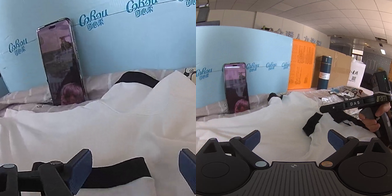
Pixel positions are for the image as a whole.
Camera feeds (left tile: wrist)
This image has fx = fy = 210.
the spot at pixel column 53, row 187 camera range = 77 millimetres
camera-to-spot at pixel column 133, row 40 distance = 365 millimetres
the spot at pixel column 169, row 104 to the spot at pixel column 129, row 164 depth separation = 40 millimetres
